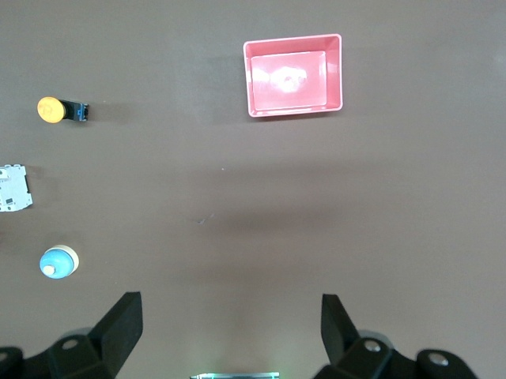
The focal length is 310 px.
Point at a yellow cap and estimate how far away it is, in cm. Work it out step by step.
Location: (50, 106)
Endpoints: (37, 110), (64, 110)
Apparent size = 64 − 37 = 27 px
Real size ≈ 3.9 cm
Depth = focal length × real size / apparent size = 310 × 3.9 / 27 = 44.8 cm
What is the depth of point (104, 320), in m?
0.120
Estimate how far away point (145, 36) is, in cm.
50.9
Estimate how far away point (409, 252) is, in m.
0.600
